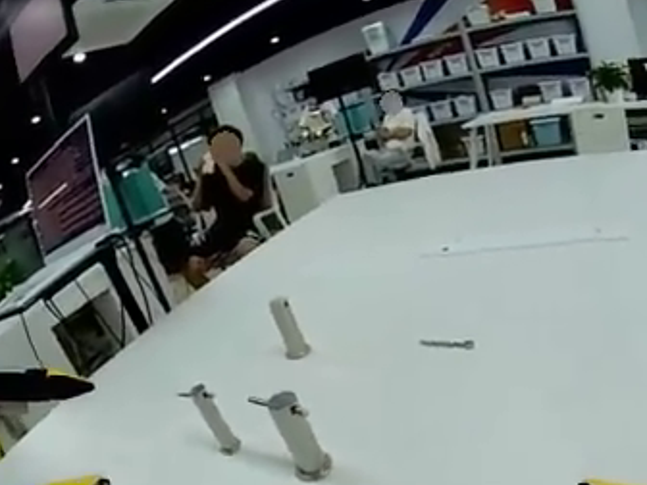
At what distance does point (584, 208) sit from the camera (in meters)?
0.548

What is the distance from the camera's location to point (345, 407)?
30.8cm

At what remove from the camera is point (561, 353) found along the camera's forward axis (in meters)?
0.275

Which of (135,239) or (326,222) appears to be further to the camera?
(135,239)

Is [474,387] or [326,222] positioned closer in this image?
[474,387]

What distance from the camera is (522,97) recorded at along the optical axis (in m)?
4.492

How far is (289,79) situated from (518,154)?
11.440 feet

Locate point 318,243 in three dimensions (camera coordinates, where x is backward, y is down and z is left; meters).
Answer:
(-0.804, 0.002, 0.009)

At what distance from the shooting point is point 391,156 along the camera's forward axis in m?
4.156

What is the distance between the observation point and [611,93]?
8.019 ft

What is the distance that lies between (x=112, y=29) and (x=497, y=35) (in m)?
4.285

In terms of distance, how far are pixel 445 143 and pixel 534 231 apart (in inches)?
198.68

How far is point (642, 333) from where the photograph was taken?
0.828ft

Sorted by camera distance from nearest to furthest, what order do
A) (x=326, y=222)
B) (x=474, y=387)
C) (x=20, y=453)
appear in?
(x=474, y=387) < (x=20, y=453) < (x=326, y=222)

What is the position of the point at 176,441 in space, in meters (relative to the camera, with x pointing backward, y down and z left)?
(-0.326, 0.179, 0.137)

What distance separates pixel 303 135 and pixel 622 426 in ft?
16.308

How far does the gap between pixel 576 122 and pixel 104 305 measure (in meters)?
3.156

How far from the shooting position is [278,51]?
19.320 ft

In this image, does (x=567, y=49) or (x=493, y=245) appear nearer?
(x=493, y=245)

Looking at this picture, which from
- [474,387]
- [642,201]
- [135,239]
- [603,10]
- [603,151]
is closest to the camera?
[474,387]

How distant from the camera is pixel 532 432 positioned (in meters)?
0.215

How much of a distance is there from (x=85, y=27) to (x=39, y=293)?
9.418 feet

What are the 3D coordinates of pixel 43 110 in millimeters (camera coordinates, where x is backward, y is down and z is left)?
(-739, -329, 629)
